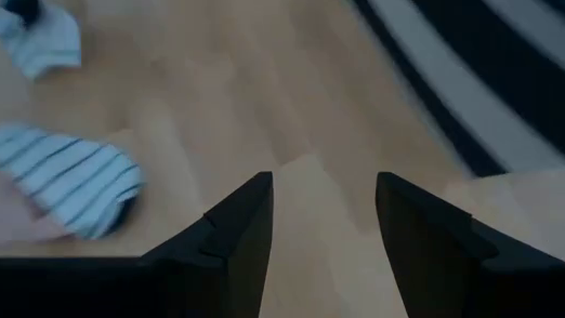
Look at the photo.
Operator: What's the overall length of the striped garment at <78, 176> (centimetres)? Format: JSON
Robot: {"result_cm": 13.3}
